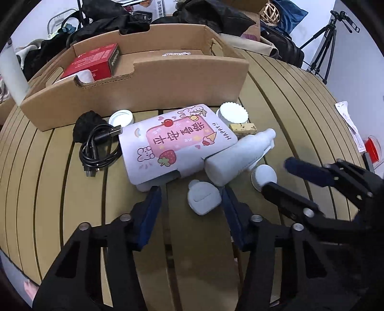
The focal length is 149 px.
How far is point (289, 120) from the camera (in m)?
0.201
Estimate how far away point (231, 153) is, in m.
0.126
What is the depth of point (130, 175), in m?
0.113
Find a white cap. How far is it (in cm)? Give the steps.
Pixel: (203, 200)
Edge pixels: (188, 204), (214, 186)
Size in pixels = sqrt((214 - 188)^2 + (204 - 186)^2) = 32 px
Physical size: about 2.7 cm
Distance from the camera = focal length * physical size / size in pixels = 149 * 2.7 / 32 = 12.6 cm
